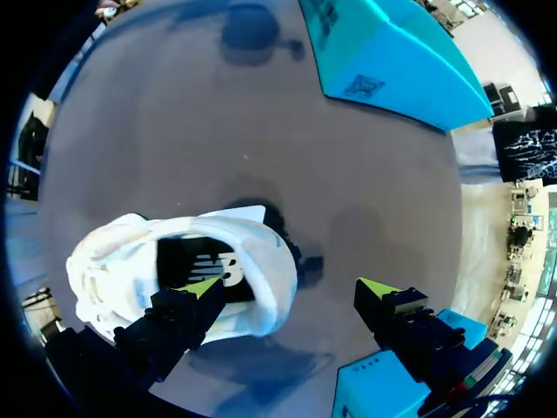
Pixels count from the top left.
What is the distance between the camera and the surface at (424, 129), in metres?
~0.244 m.
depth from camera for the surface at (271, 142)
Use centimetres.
~18.9 cm.
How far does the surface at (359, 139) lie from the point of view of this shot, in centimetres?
~21.2 cm.
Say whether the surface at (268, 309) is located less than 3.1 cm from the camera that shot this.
No.
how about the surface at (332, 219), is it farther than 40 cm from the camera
No.
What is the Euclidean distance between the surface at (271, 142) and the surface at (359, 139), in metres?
~0.113 m.
